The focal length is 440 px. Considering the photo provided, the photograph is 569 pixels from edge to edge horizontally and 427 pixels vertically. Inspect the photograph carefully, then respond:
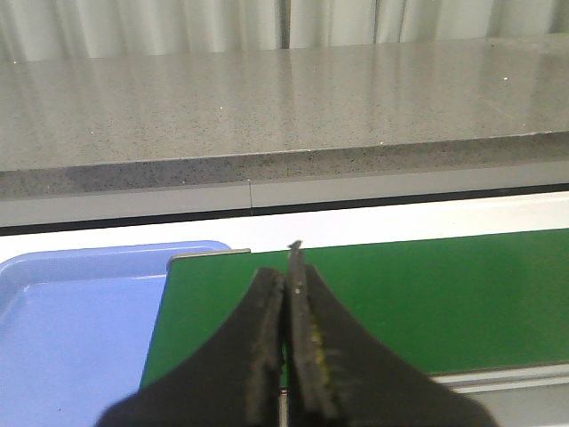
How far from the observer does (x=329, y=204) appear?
2.013 ft

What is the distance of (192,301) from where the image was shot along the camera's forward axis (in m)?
0.368

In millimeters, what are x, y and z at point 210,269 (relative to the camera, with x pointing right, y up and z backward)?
(-68, -68, -401)

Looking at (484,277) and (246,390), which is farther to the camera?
(484,277)

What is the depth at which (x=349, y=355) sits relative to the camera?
0.229ft

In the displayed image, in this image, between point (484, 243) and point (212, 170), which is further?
point (212, 170)

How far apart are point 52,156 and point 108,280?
196 mm

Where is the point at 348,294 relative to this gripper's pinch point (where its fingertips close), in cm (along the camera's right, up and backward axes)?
(5.4, -5.0, -25.2)

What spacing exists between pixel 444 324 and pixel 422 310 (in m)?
0.019

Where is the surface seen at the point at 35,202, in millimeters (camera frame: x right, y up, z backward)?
(-319, -8, -565)

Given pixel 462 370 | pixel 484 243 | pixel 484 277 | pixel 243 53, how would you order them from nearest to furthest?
pixel 462 370, pixel 484 277, pixel 484 243, pixel 243 53

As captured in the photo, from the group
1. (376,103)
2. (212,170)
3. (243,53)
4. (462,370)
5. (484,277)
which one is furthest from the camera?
(243,53)

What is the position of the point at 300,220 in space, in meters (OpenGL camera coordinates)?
(0.020, -0.033, -0.597)

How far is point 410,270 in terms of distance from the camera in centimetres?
39.2

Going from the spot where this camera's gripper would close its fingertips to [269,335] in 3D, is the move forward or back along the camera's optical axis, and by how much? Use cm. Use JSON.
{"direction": "back", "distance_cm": 3.9}

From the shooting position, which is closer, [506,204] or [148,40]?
[506,204]

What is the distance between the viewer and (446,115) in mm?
664

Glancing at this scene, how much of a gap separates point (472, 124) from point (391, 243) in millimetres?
298

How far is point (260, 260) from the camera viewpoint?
410 mm

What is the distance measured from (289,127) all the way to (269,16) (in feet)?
1.820

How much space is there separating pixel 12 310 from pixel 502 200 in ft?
2.053

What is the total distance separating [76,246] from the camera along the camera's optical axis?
0.551 metres

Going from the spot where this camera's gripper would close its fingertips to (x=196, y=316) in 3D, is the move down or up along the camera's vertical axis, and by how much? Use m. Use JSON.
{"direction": "down", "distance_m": 0.064}

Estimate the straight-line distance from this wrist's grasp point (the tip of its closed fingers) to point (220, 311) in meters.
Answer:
0.255

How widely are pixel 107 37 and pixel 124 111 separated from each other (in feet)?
1.500

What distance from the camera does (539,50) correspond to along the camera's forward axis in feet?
3.425

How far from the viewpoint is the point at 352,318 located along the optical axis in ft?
0.278
